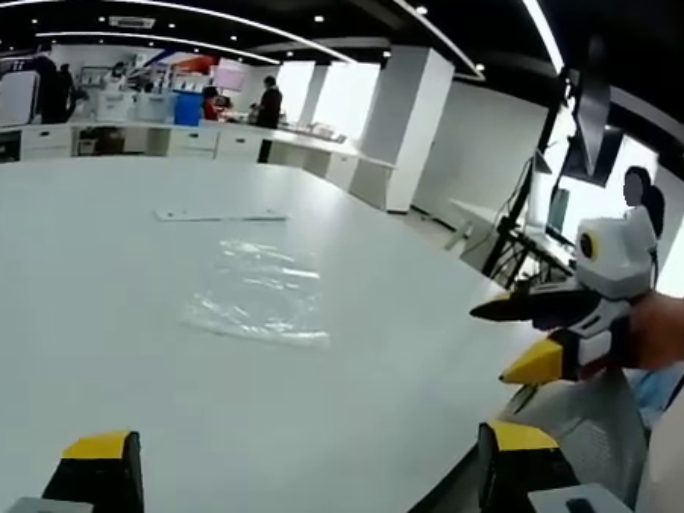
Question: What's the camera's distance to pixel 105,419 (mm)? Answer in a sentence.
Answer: Relative to the camera, pixel 105,419 sits at a depth of 175 mm.

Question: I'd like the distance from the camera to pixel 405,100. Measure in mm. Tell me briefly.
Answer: The range from the camera to pixel 405,100 is 4058 mm.

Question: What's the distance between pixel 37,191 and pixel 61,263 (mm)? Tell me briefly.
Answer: Pixel 37,191 and pixel 61,263 are 377 mm apart.

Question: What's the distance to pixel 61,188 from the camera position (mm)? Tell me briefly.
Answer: Judging by eye, pixel 61,188 is 516 mm from the camera.

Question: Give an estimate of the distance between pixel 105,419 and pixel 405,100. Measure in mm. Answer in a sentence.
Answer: Pixel 405,100 lies at a distance from pixel 105,419 of about 4643 mm.

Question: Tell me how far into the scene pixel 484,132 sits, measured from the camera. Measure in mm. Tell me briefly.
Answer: Looking through the camera, pixel 484,132 is about 4364 mm away.

